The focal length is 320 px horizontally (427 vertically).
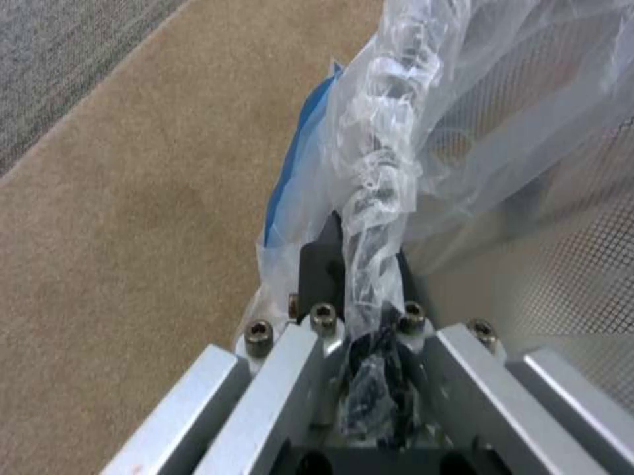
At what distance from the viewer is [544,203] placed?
0.677ft

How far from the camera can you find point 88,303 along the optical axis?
341mm

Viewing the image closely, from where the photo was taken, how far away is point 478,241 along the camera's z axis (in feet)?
0.763

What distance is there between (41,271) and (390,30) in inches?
15.81

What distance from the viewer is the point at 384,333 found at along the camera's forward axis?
10.0 cm

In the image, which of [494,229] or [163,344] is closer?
[494,229]

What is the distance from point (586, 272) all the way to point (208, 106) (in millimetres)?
428

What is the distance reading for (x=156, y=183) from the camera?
0.396 m

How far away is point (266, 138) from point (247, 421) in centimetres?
40.3

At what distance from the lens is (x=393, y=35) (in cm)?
11.8

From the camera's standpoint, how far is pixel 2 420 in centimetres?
29.6

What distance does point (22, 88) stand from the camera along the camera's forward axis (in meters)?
0.398

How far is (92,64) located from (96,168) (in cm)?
12.7

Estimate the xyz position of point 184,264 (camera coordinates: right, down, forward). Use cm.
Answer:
(-15.4, 2.1, 37.2)

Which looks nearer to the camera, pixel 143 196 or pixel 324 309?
pixel 324 309

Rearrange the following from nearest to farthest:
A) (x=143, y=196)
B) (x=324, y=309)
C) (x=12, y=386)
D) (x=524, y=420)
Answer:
1. (x=524, y=420)
2. (x=324, y=309)
3. (x=12, y=386)
4. (x=143, y=196)

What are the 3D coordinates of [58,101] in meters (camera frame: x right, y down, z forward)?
(-0.331, -0.133, 0.404)

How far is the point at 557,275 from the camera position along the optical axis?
204 mm

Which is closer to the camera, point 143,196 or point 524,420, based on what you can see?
point 524,420

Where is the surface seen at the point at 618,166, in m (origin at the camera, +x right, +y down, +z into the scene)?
(0.168, -0.031, 0.177)

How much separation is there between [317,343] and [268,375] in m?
0.016

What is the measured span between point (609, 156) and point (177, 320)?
377mm

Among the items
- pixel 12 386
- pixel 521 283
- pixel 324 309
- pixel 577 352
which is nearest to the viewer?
pixel 324 309
